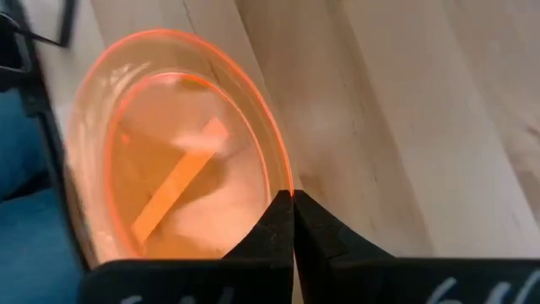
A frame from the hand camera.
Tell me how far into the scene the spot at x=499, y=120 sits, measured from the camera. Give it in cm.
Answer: around 12.4 cm
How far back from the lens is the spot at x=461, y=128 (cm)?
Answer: around 12.8 cm
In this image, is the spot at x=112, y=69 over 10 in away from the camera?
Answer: no
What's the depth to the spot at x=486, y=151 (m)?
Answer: around 0.125 m
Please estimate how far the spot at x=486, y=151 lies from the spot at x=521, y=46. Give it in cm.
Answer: around 4.9 cm
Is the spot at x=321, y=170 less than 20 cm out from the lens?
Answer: yes
